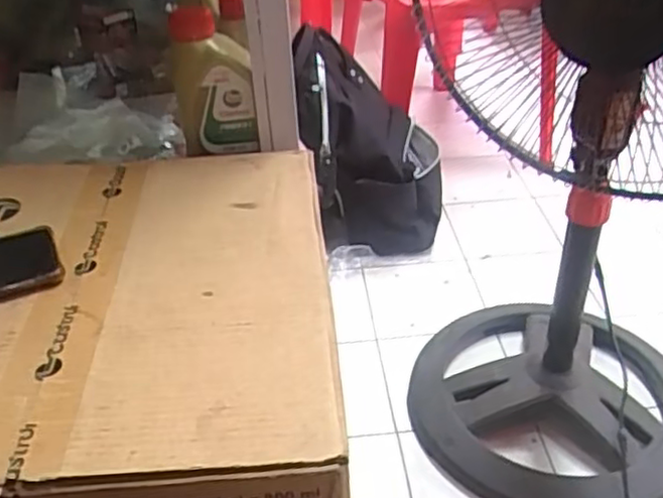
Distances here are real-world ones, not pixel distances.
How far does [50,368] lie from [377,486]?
0.579 metres

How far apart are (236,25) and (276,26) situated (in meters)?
0.046

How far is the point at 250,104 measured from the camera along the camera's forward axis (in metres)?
0.736

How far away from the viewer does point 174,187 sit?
2.302ft

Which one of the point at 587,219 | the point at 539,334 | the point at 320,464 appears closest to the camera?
the point at 320,464

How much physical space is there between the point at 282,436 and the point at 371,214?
0.966 m

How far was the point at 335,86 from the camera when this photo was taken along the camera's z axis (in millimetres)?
1243

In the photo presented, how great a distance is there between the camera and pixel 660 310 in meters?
1.275

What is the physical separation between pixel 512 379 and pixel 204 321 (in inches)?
25.07

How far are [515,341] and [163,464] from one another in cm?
87.4

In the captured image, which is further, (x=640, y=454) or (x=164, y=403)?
(x=640, y=454)

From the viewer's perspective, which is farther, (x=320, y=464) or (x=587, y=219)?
(x=587, y=219)

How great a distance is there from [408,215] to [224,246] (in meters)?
0.815

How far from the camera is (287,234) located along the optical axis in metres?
0.613

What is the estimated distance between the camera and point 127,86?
3.079 ft

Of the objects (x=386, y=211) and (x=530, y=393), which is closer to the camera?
(x=530, y=393)

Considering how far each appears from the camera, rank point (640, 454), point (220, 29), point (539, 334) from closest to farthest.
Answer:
point (220, 29) < point (640, 454) < point (539, 334)

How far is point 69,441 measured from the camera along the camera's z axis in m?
0.429

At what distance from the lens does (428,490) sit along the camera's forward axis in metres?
0.950

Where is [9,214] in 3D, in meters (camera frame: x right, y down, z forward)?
(-0.303, -0.033, 0.659)

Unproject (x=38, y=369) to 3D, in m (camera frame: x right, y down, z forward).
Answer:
(-0.204, 0.084, 0.488)

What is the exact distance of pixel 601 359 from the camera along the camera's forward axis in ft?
3.734

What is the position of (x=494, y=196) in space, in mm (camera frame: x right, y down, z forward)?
(381, -124, 1637)
